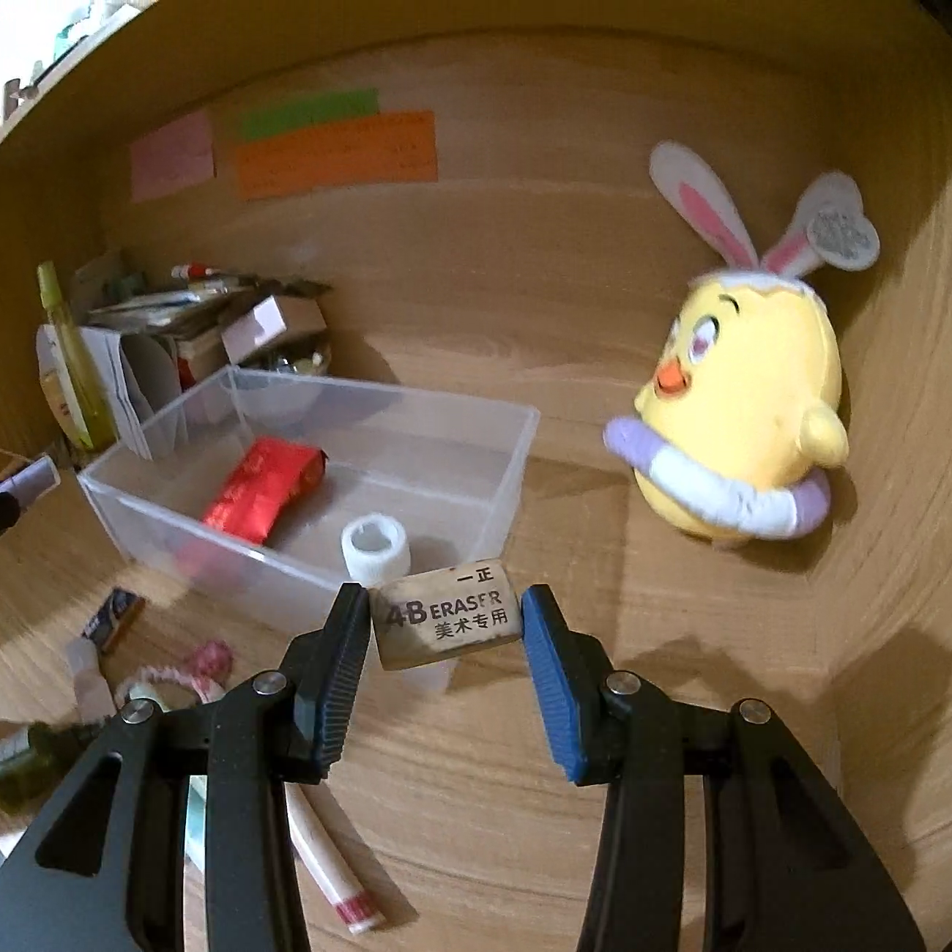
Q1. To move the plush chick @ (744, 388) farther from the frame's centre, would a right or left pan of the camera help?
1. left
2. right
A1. 1.

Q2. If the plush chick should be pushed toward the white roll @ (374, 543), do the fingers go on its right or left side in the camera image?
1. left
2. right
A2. 2.

